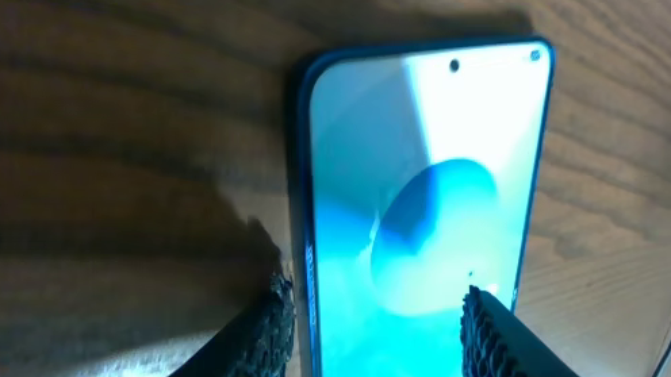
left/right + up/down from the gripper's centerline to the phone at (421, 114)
0.4 inches right / 1.5 inches up

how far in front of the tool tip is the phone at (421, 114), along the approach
0.9 inches

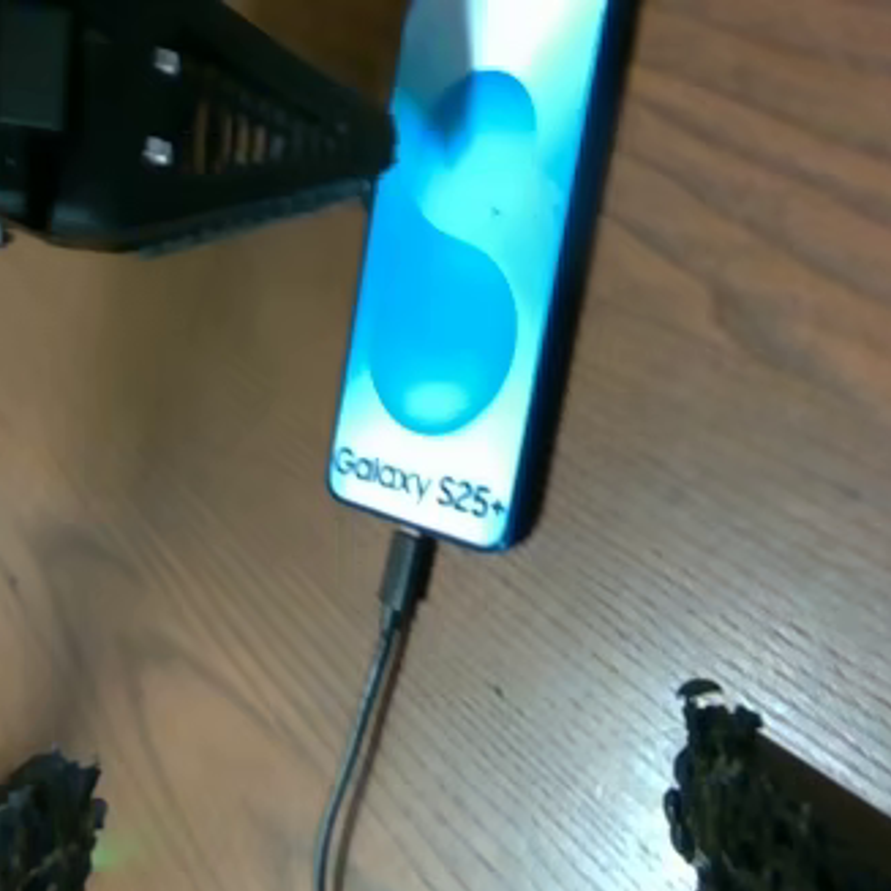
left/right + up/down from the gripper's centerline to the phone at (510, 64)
1.6 inches right / 3.0 inches up

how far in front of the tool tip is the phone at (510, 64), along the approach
7.4 inches

